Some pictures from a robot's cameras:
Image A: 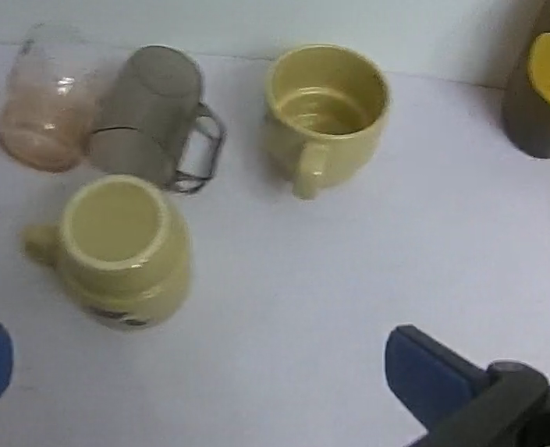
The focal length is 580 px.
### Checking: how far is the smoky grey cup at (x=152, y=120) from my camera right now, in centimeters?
42.3 cm

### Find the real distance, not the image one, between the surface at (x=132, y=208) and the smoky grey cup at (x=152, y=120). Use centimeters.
11.7 cm

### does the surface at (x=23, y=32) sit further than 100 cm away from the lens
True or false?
false

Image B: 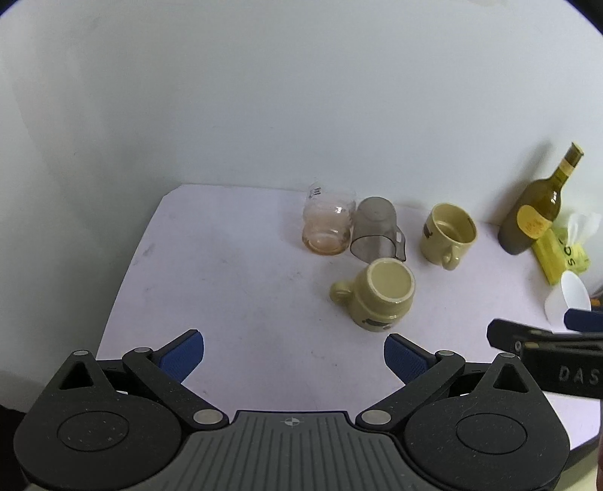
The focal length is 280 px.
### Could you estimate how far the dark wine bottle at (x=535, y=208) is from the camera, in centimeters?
39.9 cm

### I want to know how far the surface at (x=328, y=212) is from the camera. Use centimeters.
43.7 cm

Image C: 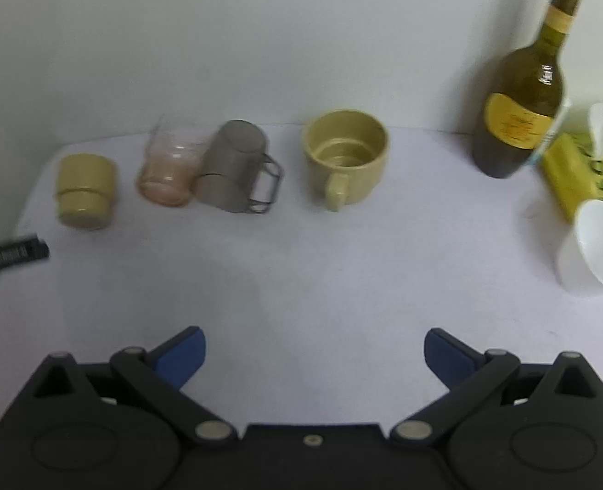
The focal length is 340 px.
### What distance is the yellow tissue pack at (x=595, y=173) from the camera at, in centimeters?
31.9 cm

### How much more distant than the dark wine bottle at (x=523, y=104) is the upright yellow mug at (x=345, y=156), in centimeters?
11.7 cm

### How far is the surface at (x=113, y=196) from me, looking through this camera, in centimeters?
39.1 cm

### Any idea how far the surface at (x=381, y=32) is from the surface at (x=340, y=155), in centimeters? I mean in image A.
15.8 cm

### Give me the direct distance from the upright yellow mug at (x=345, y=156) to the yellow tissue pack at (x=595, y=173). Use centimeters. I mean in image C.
34.3 cm

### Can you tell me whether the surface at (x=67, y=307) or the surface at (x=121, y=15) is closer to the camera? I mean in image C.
the surface at (x=121, y=15)

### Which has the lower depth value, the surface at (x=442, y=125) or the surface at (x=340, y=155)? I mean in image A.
the surface at (x=340, y=155)

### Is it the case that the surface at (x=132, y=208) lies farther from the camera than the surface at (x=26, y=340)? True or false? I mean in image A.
false

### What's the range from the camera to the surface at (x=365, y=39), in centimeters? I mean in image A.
50.7 cm

